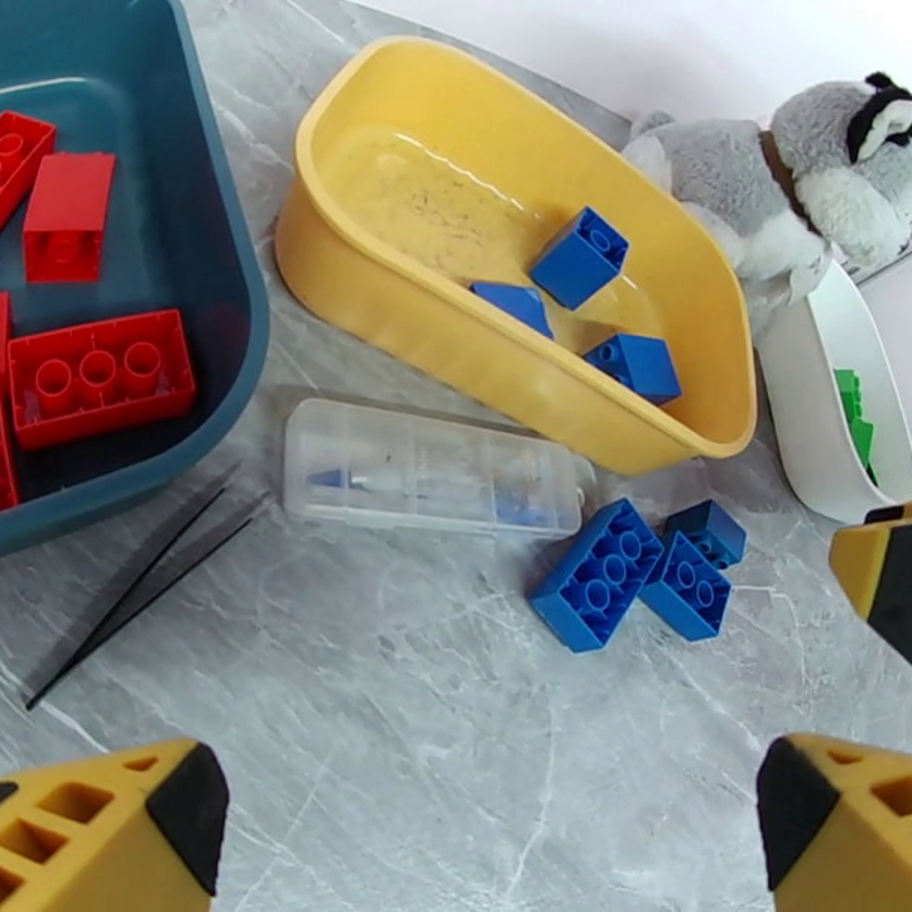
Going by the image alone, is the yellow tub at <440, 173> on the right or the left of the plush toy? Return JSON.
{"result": "left"}

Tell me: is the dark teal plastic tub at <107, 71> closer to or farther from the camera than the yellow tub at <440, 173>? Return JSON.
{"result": "closer"}

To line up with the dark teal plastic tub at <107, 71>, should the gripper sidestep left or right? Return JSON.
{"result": "left"}

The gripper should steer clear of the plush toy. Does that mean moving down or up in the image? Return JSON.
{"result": "down"}

